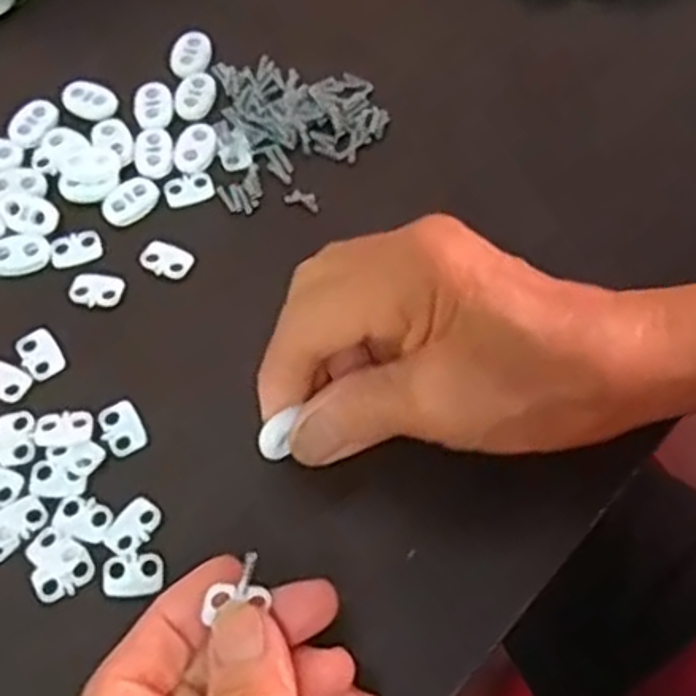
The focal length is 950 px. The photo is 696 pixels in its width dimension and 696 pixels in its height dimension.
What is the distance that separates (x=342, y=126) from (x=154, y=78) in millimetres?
81

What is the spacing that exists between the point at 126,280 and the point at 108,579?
108 mm

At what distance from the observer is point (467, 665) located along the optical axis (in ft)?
0.994

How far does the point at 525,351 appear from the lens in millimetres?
260

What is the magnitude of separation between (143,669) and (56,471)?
0.095 metres

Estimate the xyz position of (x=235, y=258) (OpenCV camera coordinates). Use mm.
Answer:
(-42, -35, 361)

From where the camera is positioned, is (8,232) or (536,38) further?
(536,38)

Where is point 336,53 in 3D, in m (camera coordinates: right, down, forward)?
(-0.005, -0.128, 0.402)

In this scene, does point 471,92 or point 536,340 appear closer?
point 536,340

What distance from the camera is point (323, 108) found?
38.6 cm

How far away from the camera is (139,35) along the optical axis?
0.401m

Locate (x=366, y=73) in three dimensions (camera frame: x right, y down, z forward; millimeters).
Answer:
(8, -117, 396)

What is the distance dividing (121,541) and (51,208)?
5.16 inches

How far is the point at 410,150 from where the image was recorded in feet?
1.259

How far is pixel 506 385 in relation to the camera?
263 mm

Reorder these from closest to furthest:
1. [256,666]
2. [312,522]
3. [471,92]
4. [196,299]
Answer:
[256,666]
[312,522]
[196,299]
[471,92]

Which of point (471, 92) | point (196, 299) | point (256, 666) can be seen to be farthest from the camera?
point (471, 92)

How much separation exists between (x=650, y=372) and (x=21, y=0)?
318 millimetres

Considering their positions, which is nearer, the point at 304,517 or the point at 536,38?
the point at 304,517

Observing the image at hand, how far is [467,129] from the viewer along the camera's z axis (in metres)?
0.387

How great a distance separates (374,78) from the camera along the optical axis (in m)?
0.395

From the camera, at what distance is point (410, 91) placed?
393mm
